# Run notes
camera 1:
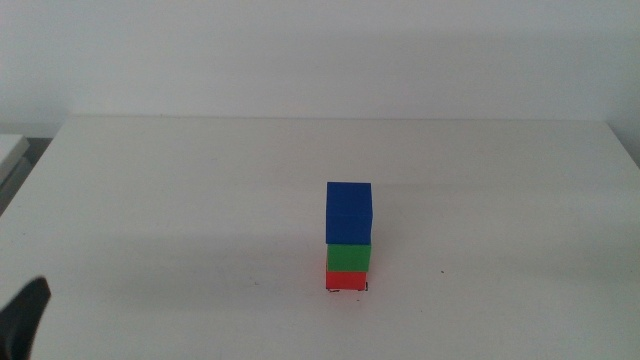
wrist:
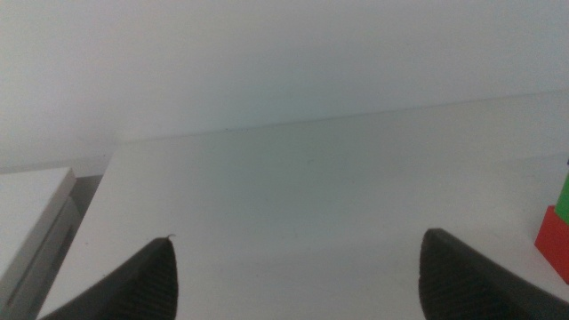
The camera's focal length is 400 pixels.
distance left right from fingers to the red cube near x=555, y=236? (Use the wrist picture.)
23.8 centimetres to the right

